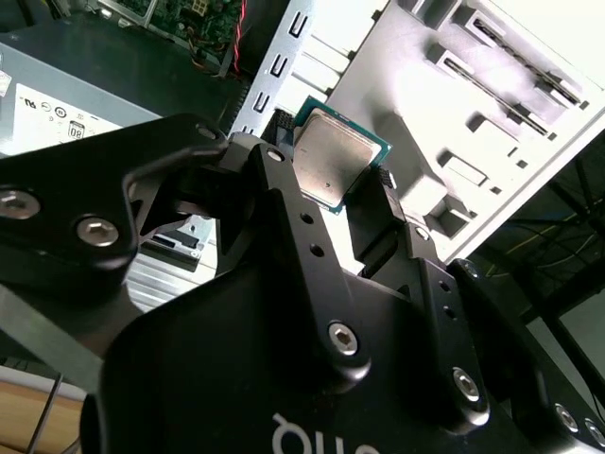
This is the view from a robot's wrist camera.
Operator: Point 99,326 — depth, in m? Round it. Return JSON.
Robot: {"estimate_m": 0.06}
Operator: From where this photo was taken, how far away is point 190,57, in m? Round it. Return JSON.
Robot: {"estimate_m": 0.34}
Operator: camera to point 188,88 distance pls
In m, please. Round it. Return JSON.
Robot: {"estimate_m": 0.28}
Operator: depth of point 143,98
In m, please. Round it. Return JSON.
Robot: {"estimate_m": 0.23}
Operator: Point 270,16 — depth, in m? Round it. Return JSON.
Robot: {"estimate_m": 0.19}
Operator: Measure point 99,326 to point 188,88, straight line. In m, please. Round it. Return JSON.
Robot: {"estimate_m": 0.26}
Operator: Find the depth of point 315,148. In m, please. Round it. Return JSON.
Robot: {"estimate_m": 0.15}
